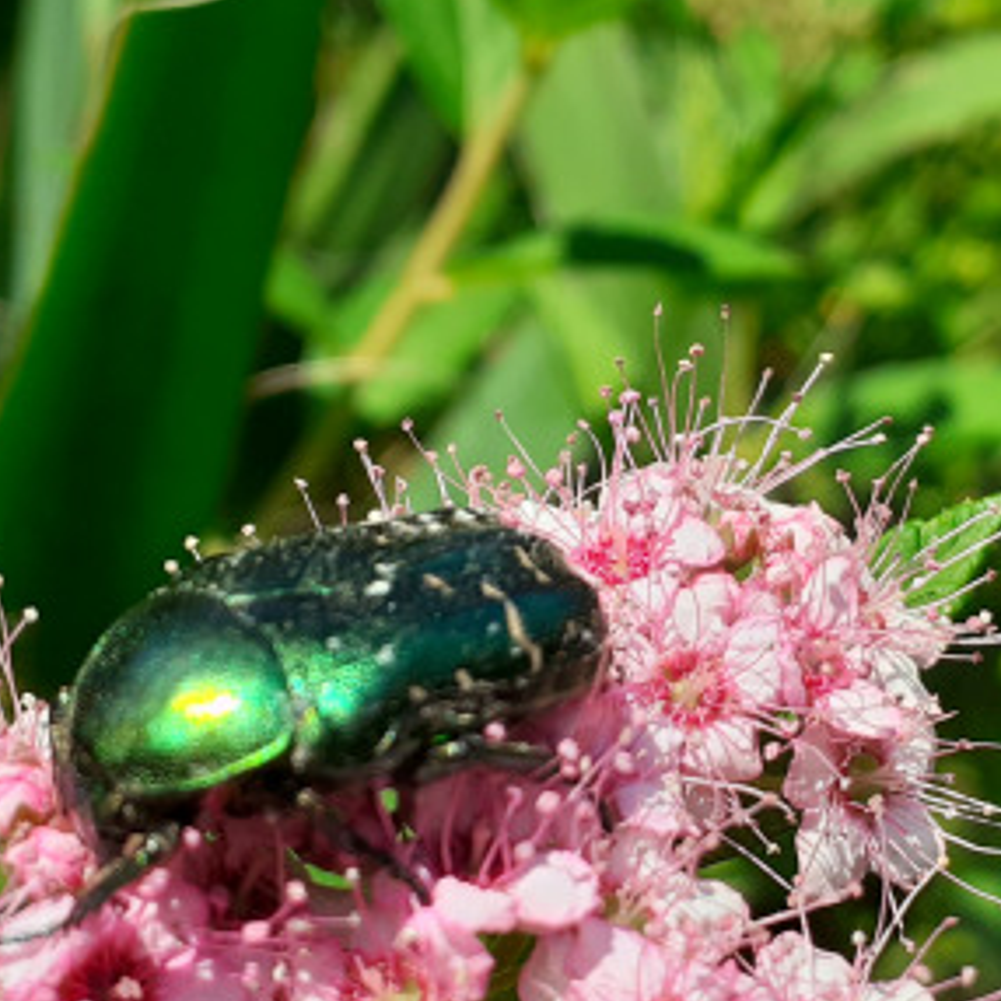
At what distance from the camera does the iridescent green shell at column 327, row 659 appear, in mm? 88 millimetres
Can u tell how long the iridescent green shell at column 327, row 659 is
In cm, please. 1.8 centimetres
